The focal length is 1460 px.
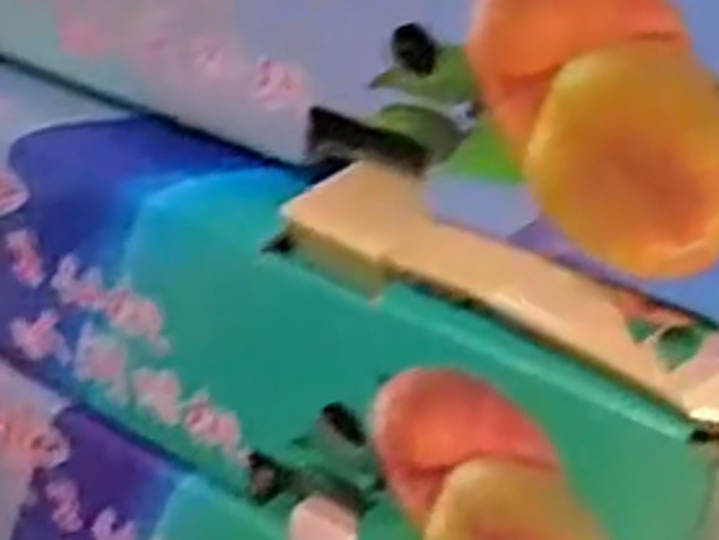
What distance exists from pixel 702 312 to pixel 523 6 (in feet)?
0.271

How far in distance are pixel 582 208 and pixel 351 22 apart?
77mm

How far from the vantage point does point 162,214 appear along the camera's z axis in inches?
16.06

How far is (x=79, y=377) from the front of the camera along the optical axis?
0.459 m

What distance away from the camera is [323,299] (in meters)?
0.377

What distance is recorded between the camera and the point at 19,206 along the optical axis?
1.448 ft

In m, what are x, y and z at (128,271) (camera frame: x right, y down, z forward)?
(-0.067, 0.000, 0.423)

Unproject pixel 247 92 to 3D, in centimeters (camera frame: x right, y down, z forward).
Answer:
(-3.1, -4.9, 40.1)

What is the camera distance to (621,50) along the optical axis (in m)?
0.330

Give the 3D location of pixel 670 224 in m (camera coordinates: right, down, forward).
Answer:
(0.072, -0.010, 0.338)

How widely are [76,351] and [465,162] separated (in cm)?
15.4

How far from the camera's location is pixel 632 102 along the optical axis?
333 millimetres

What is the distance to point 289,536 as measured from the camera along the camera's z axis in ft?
1.427

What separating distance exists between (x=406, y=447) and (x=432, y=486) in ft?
0.040

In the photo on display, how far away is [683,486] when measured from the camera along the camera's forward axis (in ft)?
1.085

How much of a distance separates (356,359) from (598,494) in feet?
0.237

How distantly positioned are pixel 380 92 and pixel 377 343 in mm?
65

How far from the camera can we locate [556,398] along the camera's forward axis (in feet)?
1.129
